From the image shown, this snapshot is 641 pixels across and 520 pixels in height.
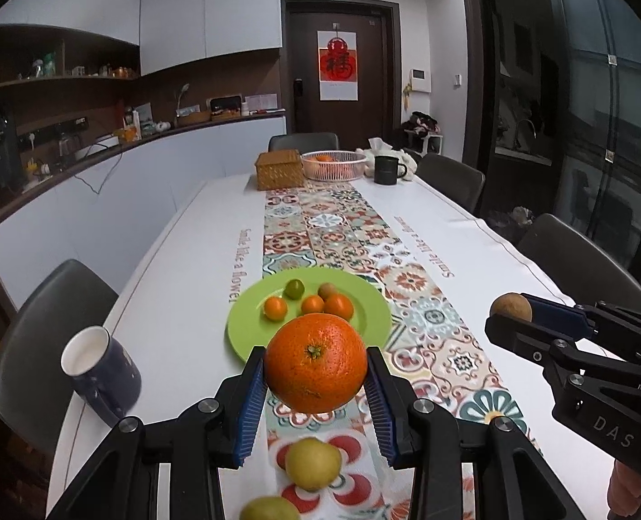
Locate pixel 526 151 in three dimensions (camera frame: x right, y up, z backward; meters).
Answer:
(2.177, 1.211, -2.206)

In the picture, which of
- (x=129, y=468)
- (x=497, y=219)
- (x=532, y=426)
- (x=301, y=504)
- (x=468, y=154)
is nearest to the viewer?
(x=129, y=468)

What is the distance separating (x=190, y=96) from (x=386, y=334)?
7.315ft

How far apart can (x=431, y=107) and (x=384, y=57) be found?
1.985ft

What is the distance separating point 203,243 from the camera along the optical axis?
60.1cm

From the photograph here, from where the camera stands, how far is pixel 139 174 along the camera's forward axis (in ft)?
4.22

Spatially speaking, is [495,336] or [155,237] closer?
[495,336]

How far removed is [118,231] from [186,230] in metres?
0.72

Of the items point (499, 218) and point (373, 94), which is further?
point (373, 94)

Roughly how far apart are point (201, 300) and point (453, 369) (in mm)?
388

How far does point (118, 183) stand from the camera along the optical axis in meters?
1.07

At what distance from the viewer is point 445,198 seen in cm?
83.9

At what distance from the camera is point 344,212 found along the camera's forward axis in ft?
2.35

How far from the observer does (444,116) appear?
1862mm

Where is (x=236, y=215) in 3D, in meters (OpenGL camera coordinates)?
(-0.228, 0.125, -0.733)

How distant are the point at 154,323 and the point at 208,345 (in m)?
0.12

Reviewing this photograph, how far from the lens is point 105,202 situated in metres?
0.97

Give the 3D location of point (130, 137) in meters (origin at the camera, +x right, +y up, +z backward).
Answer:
(-1.158, 0.789, -1.305)

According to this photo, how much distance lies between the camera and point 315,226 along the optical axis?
0.65 m

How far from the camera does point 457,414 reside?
242 mm

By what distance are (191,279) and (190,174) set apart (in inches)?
63.76

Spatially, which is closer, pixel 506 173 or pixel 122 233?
pixel 122 233

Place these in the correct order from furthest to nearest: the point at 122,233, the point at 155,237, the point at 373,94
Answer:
the point at 373,94 > the point at 155,237 > the point at 122,233
